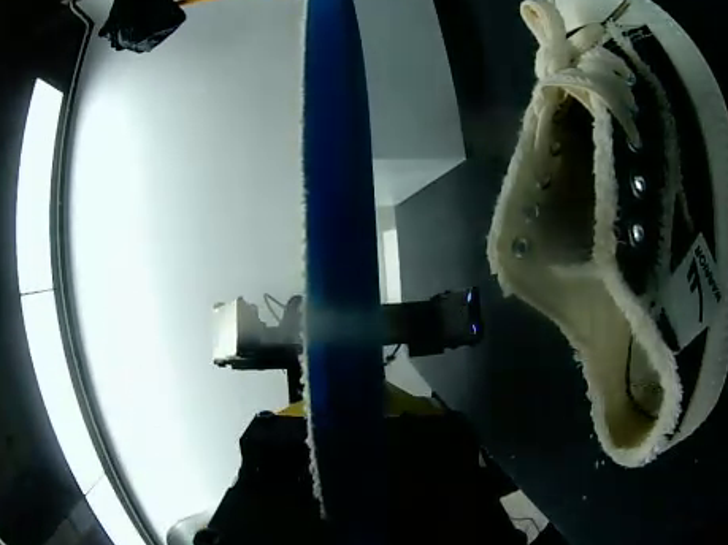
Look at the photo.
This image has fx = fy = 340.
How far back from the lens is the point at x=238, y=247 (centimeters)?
Roughly 151.8 cm.
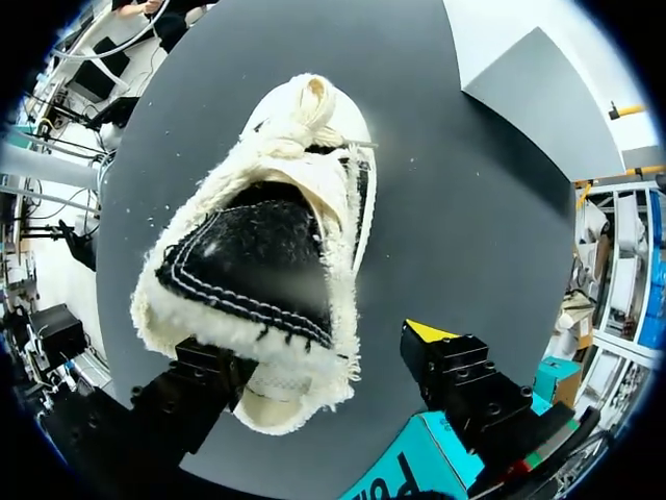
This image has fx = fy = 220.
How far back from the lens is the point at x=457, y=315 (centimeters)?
Roughly 17.9 cm.
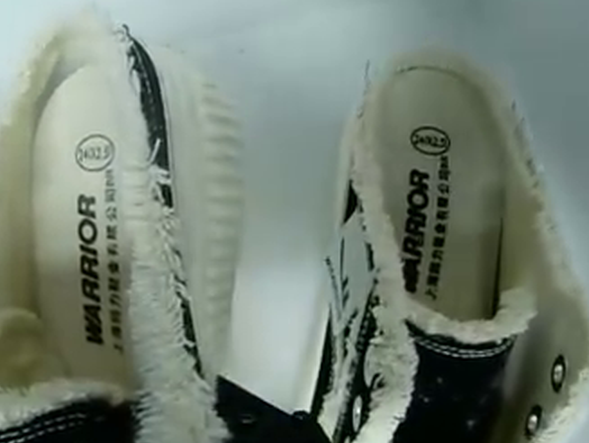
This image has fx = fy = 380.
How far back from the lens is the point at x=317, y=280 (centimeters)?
Roughly 18.7 cm.
